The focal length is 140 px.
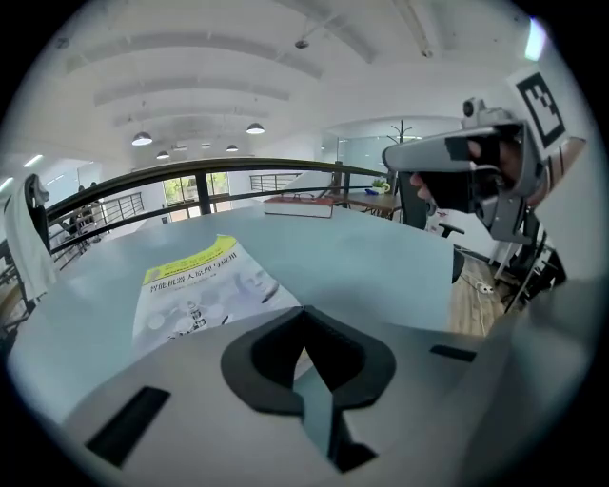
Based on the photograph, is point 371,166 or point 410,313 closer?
point 410,313

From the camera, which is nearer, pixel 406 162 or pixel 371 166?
pixel 406 162

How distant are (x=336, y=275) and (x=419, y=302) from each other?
0.449 ft

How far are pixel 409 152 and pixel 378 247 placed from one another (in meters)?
0.26

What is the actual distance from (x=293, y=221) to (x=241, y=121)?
6.12 metres

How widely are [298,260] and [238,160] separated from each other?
79.6 cm

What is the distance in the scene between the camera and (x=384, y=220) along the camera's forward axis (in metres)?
0.54

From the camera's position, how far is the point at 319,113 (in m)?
3.15

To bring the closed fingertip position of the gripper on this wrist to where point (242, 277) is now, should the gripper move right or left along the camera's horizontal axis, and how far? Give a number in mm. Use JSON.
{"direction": "left", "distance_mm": 98}

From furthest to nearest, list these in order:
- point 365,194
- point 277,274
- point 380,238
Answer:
point 365,194, point 380,238, point 277,274

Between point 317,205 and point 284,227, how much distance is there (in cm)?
16.9

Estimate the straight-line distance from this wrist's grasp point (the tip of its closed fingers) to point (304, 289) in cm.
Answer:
9.6

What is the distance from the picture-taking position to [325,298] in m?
0.19

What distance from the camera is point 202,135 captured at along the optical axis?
397.8 centimetres

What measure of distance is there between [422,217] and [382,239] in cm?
96.5

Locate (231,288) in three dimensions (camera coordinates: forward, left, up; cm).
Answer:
(18.1, 9.9, -6.8)

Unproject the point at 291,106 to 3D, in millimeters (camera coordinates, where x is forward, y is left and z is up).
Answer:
(3611, 371, 4286)

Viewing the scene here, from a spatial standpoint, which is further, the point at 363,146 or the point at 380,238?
the point at 363,146

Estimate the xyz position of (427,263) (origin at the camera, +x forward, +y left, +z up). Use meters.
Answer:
(0.254, -0.272, -0.054)

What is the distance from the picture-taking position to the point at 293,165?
1.01m

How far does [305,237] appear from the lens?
0.38 meters

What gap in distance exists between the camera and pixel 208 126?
3.81 m

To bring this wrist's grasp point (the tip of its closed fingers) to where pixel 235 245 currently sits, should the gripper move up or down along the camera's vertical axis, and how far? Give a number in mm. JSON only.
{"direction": "up", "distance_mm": 41}

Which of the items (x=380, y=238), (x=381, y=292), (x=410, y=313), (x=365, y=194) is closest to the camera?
(x=410, y=313)

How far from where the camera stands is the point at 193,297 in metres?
0.16

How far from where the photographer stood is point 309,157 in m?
4.00

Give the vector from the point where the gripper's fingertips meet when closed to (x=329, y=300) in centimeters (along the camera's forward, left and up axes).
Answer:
(7.5, -2.8, -3.0)
